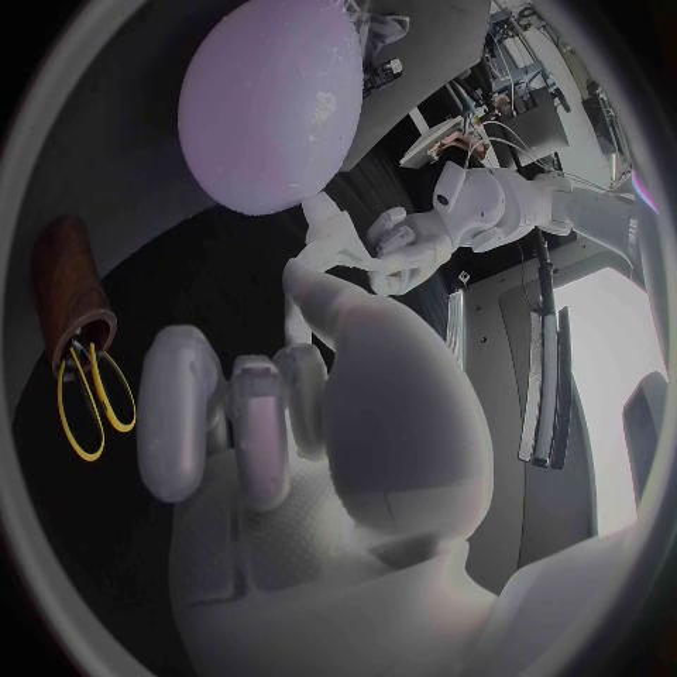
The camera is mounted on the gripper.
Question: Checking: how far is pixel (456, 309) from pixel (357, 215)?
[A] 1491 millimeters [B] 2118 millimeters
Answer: B

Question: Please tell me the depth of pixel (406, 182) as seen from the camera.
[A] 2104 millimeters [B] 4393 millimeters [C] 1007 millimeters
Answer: A

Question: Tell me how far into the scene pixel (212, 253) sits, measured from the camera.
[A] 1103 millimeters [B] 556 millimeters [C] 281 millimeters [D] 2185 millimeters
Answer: B

